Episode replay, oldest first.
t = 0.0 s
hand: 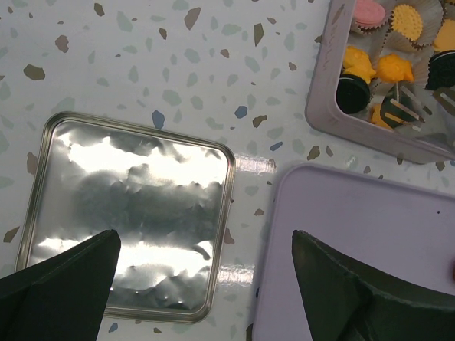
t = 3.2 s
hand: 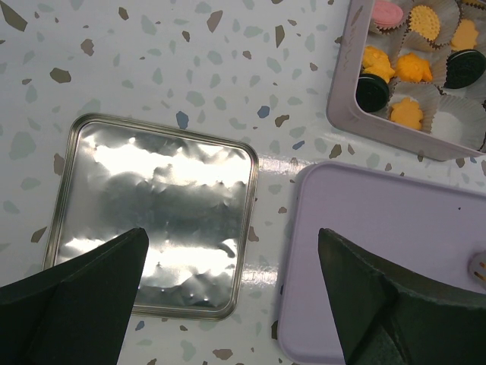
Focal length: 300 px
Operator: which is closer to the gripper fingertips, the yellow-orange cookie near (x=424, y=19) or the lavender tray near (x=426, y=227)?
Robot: the lavender tray
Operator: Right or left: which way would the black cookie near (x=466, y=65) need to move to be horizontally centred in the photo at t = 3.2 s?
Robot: left
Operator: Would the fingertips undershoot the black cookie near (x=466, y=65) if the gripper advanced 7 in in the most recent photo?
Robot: yes
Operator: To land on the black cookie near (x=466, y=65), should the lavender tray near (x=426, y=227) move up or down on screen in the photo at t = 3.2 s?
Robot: up
